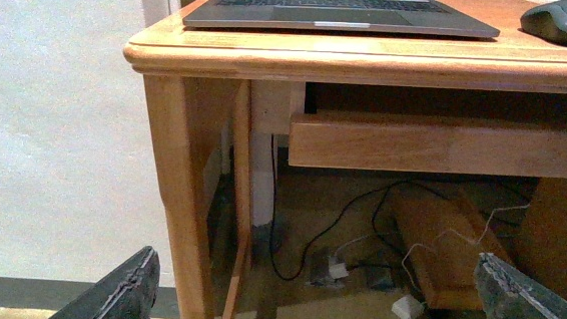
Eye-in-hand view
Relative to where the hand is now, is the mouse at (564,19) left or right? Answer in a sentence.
Pretty sure it's right.
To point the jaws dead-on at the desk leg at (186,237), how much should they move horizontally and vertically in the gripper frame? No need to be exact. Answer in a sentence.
Shift 11 cm left and 21 cm down.
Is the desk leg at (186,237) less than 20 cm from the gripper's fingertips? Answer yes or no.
No
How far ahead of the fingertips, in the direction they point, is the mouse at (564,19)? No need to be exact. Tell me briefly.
31 cm forward.
